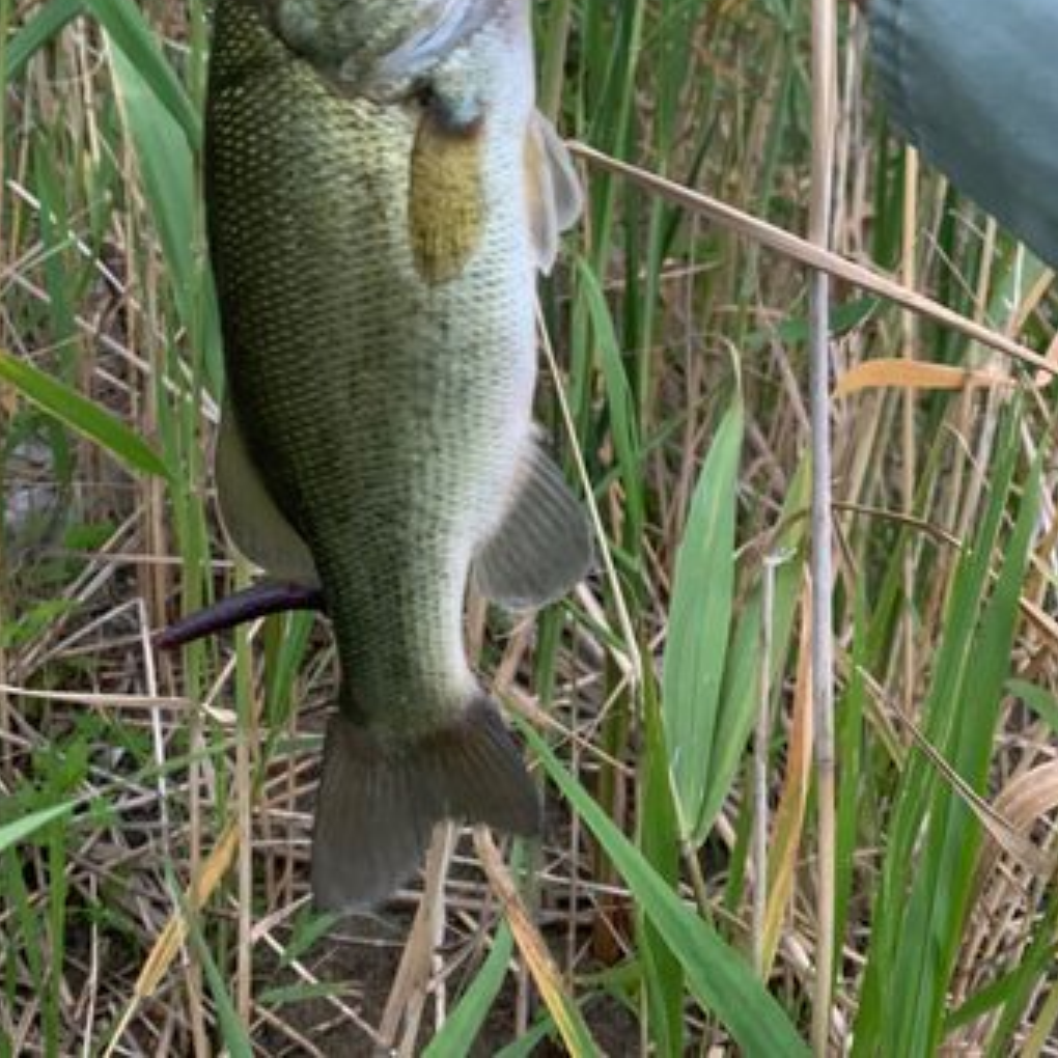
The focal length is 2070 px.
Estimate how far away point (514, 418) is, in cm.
66.4
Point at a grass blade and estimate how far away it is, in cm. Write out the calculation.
Position in the image: (701, 620)
Edges: (695, 835), (735, 399)
Apparent size = sqrt((735 - 695)^2 + (835 - 399)^2) = 438 px
Physical size ≈ 14.5 cm
Distance from the camera = focal length * physical size / apparent size = 2070 * 14.5 / 438 = 68.5 cm
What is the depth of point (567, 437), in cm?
81.6
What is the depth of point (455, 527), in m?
0.667
